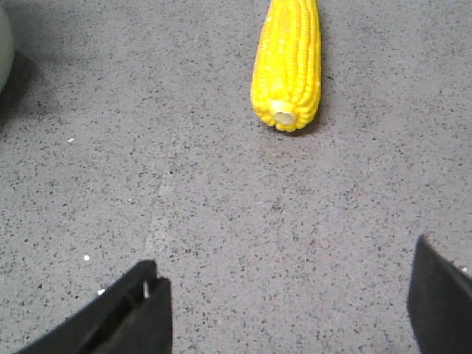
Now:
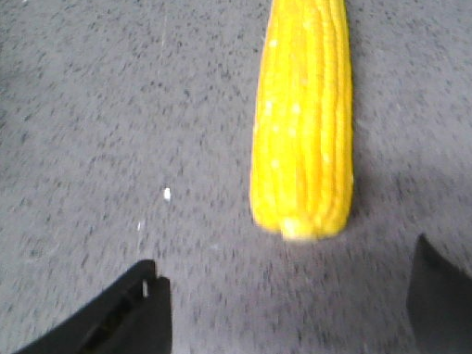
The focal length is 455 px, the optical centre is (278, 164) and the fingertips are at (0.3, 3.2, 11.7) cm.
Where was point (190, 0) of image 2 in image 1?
[216, 19]
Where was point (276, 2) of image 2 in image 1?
[273, 1]
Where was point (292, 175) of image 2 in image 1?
[279, 71]
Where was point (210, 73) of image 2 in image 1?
[227, 54]
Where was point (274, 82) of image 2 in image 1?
[269, 34]
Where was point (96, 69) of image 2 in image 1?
[149, 54]
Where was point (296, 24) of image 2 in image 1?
[284, 6]
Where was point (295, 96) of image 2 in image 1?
[282, 36]
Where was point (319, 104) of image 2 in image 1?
[297, 40]
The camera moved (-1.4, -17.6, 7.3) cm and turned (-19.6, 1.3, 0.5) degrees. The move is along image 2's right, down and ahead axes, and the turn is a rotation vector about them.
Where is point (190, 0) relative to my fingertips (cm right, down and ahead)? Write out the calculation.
Match in image 1: (216, 19)
Lens distortion: small
Without the rotation = (216, 19) rotated by (19.6, -1.3, -0.5) degrees = (190, -183)
Shift in y = -183 - 0 = -183 px
Pixels from centre = -183 - 164 = -347 px
Depth = (focal length · move down - pixels from centre · move ahead) / shift = (455 · (-17.6) - (-347) · 7.3) / (-183) = (-8008 - (-2533.1)) / (-183) = -5474.9 / (-183) = 29.9 cm
Right of the camera = (x - centre x) · depth / focal length = (190 - 278) · 29.9 / 455 = -5.8 cm
Down from the camera = (y - centre y) · depth / focal length = (0 - 164) · 29.9 / 455 = -10.8 cm
Offset = (right, down, depth) - fingertips = (-5.8, -10.8, 29.9) - (0.3, 3.2, 11.7) = (-6.1, -14.0, 18.2) cm
Would the fingertips close on that exact spot? no
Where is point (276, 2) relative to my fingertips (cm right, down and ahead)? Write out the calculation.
Match in image 1: (273, 1)
Lens distortion: small
Without the rotation = (273, 1) rotated by (19.6, -1.3, -0.5) degrees = (258, -209)
Shift in y = -209 - 2 = -211 px
Pixels from centre = -209 - 164 = -373 px
Depth = (focal length · move down - pixels from centre · move ahead) / shift = (455 · (-17.6) - (-373) · 7.3) / (-211) = (-8008 - (-2722.9)) / (-211) = -5285.1 / (-211) = 25.0 cm
Right of the camera = (x - centre x) · depth / focal length = (276 - 278) · 25.0 / 455 = -0.1 cm
Down from the camera = (y - centre y) · depth / focal length = (2 - 164) · 25.0 / 455 = -8.9 cm
Offset = (right, down, depth) - fingertips = (-0.1, -8.9, 25.0) - (0.3, 3.2, 11.7) = (-0.4, -12.1, 13.3) cm
Would the fingertips close on that exact spot? no
